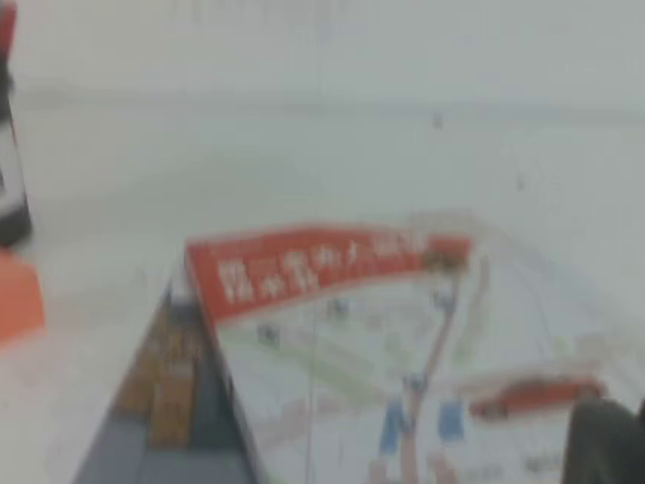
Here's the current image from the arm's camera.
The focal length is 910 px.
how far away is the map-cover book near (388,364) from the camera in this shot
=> It's roughly 401 millimetres from the lens.
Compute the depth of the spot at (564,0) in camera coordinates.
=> Estimated at 748 millimetres.
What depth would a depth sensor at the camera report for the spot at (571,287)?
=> 463 millimetres, roughly.
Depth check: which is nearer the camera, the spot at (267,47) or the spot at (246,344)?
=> It looks like the spot at (246,344) is nearer.
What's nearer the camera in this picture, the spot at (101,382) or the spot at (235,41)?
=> The spot at (101,382) is closer to the camera.
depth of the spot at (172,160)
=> Estimated at 688 millimetres.
